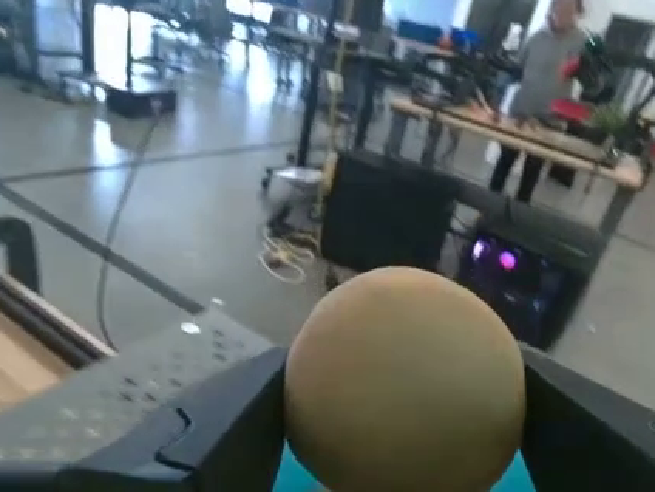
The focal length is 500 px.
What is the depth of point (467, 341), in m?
0.086
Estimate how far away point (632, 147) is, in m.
2.456
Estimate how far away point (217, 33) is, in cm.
504.1
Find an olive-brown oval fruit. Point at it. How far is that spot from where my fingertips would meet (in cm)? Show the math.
Where the fingertips would meet: pixel (411, 366), depth ≈ 10.9 cm
Olive-brown oval fruit: pixel (403, 386), depth ≈ 8.2 cm
Ahead = object depth - fingertip depth = 8.2 - 10.9 = -2.7 cm
Right of the fingertips ≈ -0.4 cm
Down from the fingertips ≈ -0.1 cm
Total distance = √(ahead² + right² + down²) = √((-2.7)² + (-0.4)² + (-0.1)²) = 2.7 cm
